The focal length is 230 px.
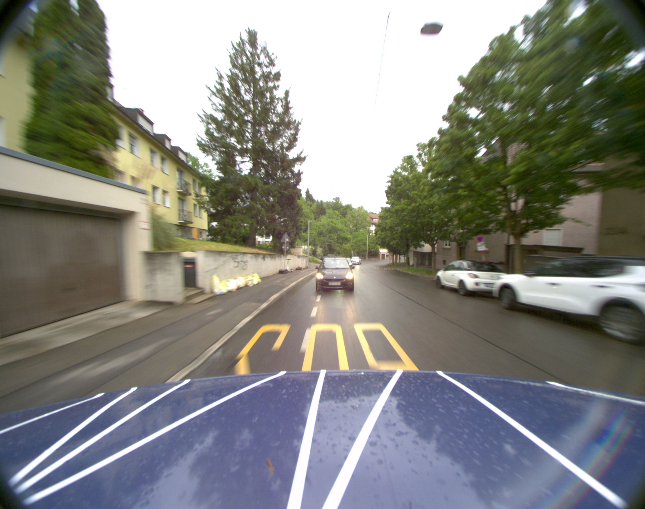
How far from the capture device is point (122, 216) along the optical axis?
5.54m

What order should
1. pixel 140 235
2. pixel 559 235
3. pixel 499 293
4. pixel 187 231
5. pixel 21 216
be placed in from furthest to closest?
pixel 187 231, pixel 559 235, pixel 499 293, pixel 140 235, pixel 21 216

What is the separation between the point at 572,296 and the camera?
488 cm

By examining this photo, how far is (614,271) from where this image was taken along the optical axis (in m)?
4.40

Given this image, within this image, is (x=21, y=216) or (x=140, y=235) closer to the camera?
(x=21, y=216)

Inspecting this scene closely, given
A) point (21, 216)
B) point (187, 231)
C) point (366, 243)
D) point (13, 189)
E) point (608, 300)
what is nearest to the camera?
point (13, 189)

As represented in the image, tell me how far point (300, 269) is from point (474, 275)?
55.5 feet

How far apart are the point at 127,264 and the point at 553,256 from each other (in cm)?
1987

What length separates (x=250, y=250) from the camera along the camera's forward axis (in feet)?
59.4

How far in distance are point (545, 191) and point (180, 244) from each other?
51.2 ft

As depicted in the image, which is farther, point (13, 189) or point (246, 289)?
point (246, 289)

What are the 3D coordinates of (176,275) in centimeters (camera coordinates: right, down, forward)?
(-407, 50, 627)

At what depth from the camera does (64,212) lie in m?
4.44

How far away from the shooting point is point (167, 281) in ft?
20.0

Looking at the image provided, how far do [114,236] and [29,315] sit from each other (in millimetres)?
2301

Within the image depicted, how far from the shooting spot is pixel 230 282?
385 inches

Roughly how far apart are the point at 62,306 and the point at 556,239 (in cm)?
2427

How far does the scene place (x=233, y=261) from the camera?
9957 mm

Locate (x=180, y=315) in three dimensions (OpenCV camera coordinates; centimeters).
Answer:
(-377, 153, 596)

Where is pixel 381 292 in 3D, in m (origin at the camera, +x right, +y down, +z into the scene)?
(2.54, 1.53, 9.92)

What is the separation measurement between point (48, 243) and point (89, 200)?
1.08m

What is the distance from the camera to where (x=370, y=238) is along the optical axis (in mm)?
76870
